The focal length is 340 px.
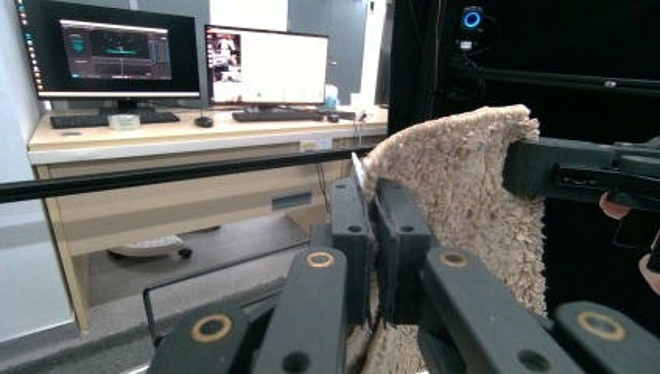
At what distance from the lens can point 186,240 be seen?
192.1 cm

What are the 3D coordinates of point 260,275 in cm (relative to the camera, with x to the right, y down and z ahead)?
(-35.0, 43.9, 169.4)

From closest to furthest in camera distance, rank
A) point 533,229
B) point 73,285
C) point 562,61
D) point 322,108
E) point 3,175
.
point 533,229, point 3,175, point 562,61, point 73,285, point 322,108

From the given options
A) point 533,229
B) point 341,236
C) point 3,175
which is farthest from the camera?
point 3,175

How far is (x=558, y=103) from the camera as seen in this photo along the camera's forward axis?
1149mm

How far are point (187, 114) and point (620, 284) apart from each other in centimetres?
176.9

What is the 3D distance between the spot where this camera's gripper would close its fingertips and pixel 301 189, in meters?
1.550

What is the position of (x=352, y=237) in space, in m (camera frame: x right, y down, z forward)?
(0.005, 0.012, 0.080)

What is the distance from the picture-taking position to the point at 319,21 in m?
2.289

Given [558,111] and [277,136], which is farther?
[277,136]

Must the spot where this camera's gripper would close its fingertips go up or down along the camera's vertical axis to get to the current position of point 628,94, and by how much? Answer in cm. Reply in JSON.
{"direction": "up", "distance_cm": 27.4}

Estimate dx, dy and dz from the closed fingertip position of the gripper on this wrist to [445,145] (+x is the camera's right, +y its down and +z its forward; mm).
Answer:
(38, -25, 26)

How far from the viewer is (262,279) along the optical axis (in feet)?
5.480

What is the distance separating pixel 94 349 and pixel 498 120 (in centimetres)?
155.2

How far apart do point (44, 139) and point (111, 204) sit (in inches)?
11.35

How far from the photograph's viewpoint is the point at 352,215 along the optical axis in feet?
0.293

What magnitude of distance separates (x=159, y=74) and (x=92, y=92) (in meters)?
0.273

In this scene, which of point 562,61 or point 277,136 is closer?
point 562,61

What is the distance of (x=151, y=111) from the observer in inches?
59.56

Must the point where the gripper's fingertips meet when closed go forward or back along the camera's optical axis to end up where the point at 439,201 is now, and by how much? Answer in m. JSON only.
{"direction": "forward", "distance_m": 0.040}

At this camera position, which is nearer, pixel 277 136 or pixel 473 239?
pixel 473 239

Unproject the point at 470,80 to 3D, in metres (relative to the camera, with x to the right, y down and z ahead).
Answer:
(0.578, -0.441, 1.388)

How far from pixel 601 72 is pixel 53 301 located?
77.71 inches

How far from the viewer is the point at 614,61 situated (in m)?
1.000

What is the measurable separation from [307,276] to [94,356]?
1.531 metres

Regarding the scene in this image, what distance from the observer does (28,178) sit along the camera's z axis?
102.9 cm

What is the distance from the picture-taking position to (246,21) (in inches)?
76.40
